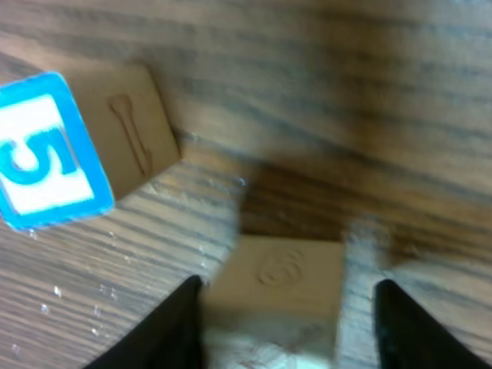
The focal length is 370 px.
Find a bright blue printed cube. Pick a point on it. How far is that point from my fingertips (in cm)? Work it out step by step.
Where the fingertips would meet: at (299, 298), depth ~ 9.5 cm
Bright blue printed cube: at (21, 125), depth ~ 7.6 cm
Forward = object depth - fingertip depth = 7.6 - 9.5 = -1.9 cm
Right of the fingertips ~ -5.8 cm
Down from the fingertips ~ -4.2 cm
Straight-line distance = sqrt(forward**2 + right**2 + down**2) = sqrt((-1.9)**2 + (-5.8)**2 + (-4.2)**2) = 7.4 cm
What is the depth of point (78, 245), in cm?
12.3
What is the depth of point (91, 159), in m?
0.076
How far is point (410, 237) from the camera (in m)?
0.102
